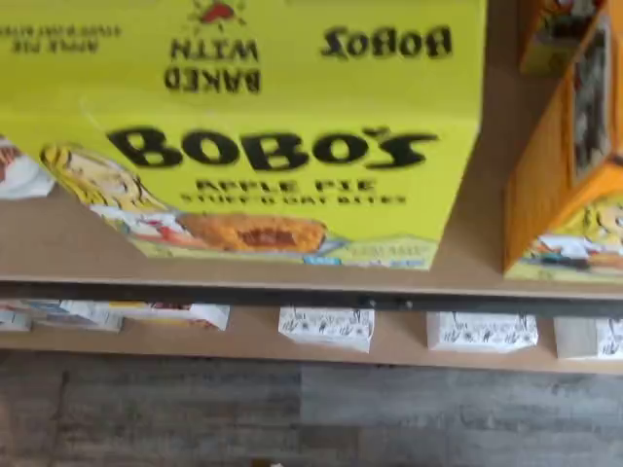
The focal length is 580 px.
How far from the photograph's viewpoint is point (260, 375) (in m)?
1.009

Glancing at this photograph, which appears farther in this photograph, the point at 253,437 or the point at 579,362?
the point at 253,437

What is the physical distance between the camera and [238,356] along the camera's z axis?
3.122 ft

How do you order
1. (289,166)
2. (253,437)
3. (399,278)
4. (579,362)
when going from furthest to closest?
(253,437), (579,362), (399,278), (289,166)

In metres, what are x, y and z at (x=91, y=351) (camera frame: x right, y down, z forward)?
(-0.379, 0.178, 0.978)

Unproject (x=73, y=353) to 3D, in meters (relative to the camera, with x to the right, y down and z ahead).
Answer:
(-0.438, 0.195, 1.051)

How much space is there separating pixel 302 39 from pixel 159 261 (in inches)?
7.18

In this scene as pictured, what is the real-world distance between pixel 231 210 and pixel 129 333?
0.810 meters

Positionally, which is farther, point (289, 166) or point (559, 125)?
point (559, 125)

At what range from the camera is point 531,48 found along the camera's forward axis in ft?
1.014

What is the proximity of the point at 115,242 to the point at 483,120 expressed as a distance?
8.44 inches

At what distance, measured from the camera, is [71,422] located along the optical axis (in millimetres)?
1019

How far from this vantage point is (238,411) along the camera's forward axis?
3.271 feet

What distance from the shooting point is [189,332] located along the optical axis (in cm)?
96.8

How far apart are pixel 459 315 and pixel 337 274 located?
48.8 cm

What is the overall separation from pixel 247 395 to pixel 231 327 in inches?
5.04

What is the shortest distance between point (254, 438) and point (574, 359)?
0.523 metres

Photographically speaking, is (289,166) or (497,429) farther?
(497,429)

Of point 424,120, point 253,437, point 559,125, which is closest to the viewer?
point 424,120

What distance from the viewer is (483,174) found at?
318mm

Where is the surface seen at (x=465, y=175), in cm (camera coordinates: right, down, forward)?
(7.9, -3.7, 31.9)

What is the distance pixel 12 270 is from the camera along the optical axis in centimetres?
32.5

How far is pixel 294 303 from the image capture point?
1.157ft
